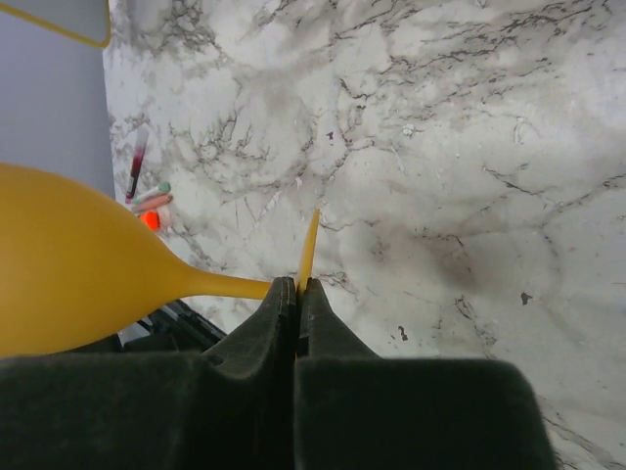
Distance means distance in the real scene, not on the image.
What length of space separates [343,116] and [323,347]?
19.6 centimetres

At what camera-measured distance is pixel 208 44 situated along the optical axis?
35.6 cm

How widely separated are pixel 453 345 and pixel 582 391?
6.2 cm

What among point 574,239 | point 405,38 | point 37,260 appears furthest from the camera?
point 405,38

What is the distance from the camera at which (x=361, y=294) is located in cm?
25.9

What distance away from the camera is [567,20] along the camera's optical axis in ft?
0.500

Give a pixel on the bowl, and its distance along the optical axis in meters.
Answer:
(69,264), 0.140 meters

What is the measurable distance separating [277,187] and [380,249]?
11.0 centimetres

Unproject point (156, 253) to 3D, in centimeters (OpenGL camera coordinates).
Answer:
(-6.6, -0.6, -16.0)

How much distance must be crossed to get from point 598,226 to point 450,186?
0.222 ft

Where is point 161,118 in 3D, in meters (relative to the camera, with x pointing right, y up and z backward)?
(-0.185, 0.143, -0.458)

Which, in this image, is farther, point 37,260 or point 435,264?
point 435,264

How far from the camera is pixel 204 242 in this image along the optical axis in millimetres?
421

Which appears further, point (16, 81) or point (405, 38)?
point (16, 81)

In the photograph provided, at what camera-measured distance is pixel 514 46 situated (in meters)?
0.168

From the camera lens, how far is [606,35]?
0.145m

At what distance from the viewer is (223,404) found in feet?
0.146

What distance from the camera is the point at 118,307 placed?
151 mm
